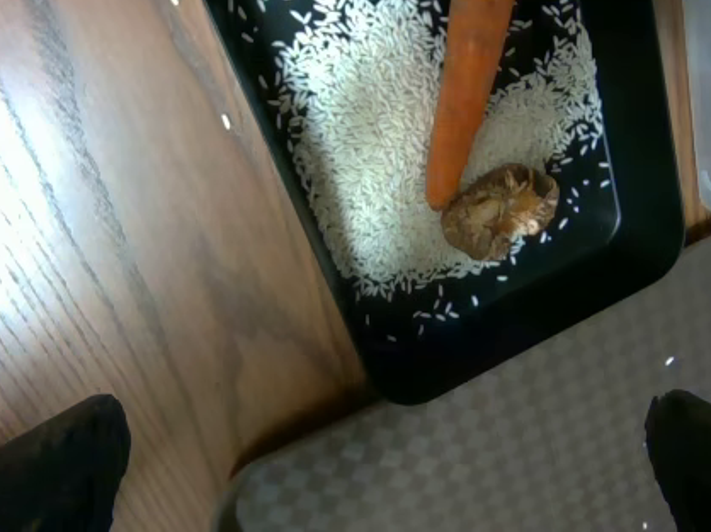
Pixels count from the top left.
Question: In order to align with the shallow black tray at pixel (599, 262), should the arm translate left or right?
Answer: Right.

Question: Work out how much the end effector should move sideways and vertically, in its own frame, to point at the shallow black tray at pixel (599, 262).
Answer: 124 millimetres right, 91 millimetres down.

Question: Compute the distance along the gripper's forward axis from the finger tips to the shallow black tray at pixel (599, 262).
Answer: 215 millimetres.

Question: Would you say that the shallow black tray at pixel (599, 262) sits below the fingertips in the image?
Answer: No.

